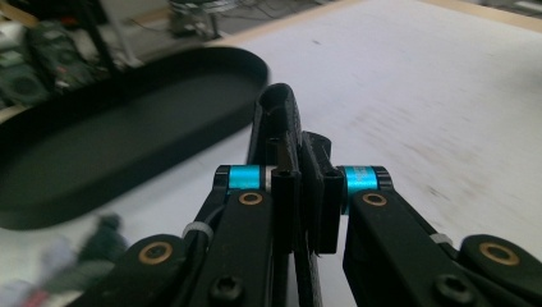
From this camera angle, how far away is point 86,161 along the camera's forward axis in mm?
265

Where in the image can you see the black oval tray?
(128, 154)

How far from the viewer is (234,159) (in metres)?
0.26

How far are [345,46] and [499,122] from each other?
0.709 ft

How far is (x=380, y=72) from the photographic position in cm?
35.2

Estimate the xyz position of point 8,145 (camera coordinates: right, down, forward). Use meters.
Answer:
(-0.258, -0.008, 0.270)

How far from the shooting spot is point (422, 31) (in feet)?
1.41

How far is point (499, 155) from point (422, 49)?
0.21 metres

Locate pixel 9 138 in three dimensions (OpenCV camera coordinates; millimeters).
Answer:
(-258, -15, 271)

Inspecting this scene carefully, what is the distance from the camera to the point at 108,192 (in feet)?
0.73

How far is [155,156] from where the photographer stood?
0.23 meters

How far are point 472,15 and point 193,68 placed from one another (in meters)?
0.47

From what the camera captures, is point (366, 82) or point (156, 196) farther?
point (366, 82)

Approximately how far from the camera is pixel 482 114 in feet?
0.94

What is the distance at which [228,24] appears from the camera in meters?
2.17

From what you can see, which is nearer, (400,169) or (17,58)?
(400,169)
